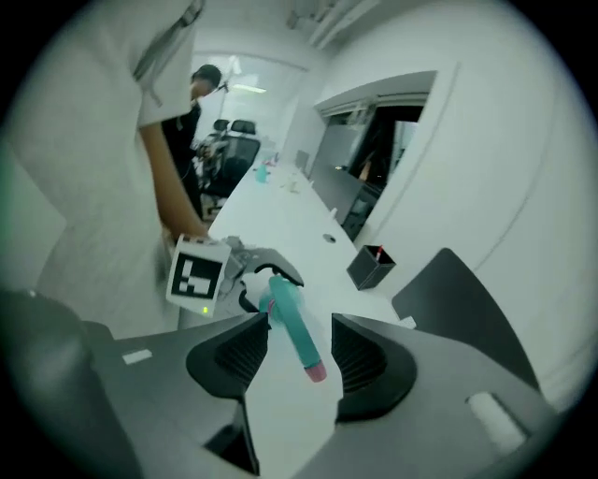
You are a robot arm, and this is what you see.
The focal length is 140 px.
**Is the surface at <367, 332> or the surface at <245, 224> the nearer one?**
the surface at <367, 332>

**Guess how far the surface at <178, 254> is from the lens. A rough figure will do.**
about 12 centimeters

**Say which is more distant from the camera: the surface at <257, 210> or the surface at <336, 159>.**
the surface at <336, 159>

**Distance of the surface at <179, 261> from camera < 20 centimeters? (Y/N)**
Y

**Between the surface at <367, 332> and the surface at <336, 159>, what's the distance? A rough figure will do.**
about 202 centimeters

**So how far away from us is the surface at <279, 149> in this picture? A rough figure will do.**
about 224 centimeters

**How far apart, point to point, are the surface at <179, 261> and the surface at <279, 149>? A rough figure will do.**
about 270 centimeters

